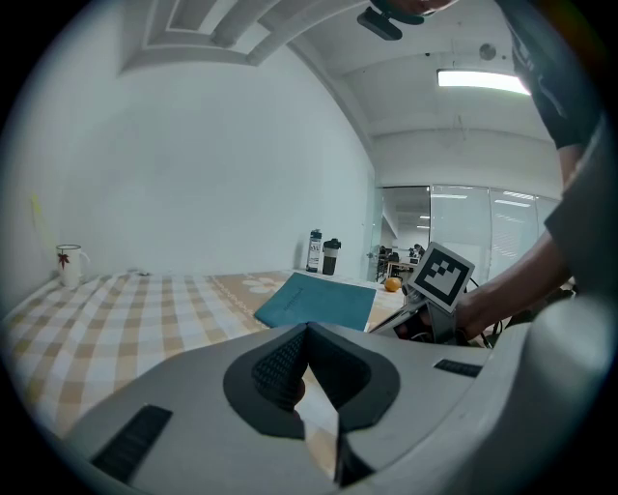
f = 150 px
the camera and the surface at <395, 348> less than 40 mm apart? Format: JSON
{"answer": false}
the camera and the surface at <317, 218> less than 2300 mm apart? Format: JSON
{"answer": true}
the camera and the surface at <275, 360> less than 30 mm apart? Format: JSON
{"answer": false}
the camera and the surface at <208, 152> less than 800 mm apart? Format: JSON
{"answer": true}
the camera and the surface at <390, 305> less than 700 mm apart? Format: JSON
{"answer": true}
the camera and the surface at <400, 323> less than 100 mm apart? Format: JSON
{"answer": false}
